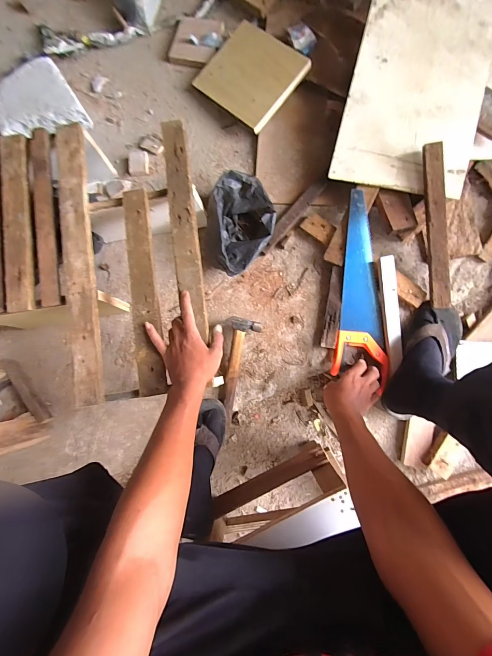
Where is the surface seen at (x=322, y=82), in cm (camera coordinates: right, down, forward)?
(18.1, -57.8, 74.3)

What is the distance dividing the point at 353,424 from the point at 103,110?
0.951 m

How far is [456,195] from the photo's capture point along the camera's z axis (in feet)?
2.165

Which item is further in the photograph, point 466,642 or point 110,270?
point 110,270

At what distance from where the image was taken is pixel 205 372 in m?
0.504

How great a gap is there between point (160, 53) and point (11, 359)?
85.9cm

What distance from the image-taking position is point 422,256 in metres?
0.708

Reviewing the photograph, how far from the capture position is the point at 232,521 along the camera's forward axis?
656mm

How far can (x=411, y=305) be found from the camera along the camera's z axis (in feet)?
2.281

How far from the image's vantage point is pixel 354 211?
686 millimetres

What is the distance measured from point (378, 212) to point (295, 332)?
1.077 ft

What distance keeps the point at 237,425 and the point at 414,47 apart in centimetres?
89.3

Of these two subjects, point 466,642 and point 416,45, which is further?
point 416,45

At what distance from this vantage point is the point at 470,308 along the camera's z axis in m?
0.715

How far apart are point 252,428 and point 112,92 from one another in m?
0.927

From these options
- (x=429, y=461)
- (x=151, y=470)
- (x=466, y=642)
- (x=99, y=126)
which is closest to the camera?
(x=466, y=642)

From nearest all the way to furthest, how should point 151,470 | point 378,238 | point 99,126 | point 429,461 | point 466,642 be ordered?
point 466,642
point 151,470
point 429,461
point 378,238
point 99,126

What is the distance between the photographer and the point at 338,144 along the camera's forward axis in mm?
694

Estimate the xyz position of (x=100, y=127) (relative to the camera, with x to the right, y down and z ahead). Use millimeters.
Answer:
(-376, -516, 812)

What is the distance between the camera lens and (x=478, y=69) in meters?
0.642

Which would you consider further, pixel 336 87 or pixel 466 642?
pixel 336 87

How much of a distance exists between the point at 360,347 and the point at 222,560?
1.606 ft

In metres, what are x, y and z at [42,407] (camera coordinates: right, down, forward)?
(-0.443, 0.173, 0.686)
